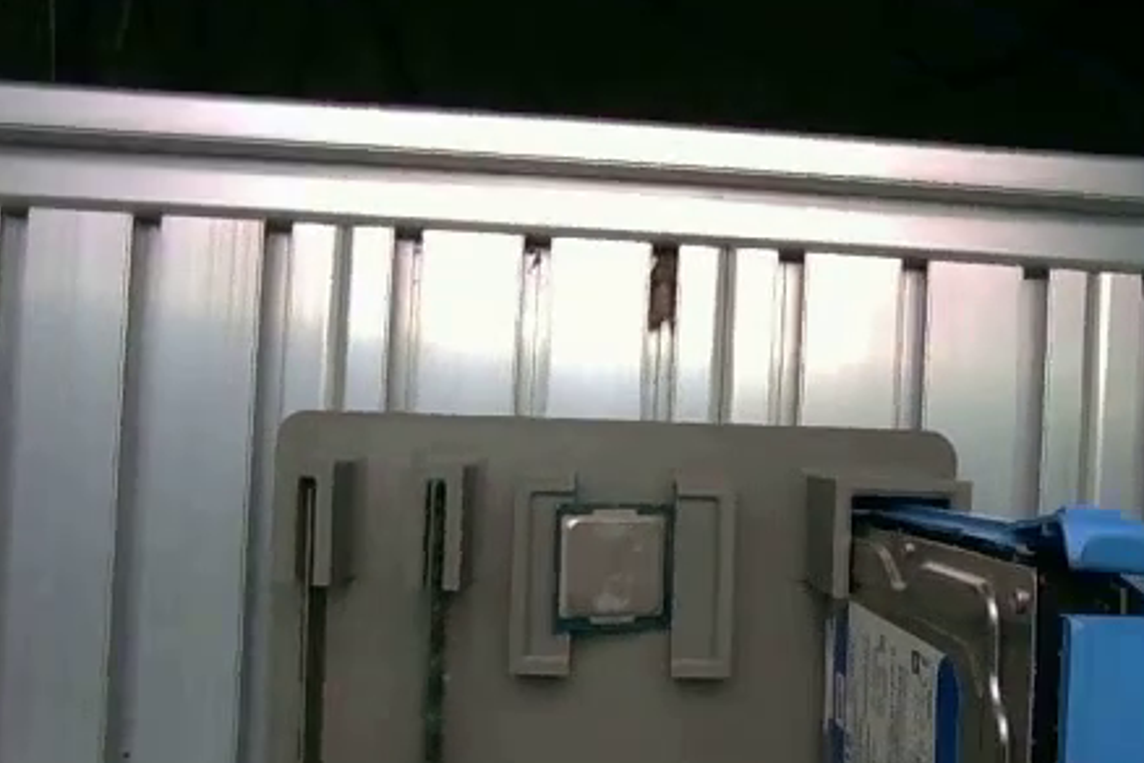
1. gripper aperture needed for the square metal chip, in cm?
Just about 3.2 centimeters.
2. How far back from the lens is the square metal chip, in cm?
Estimated at 30.8 centimeters.
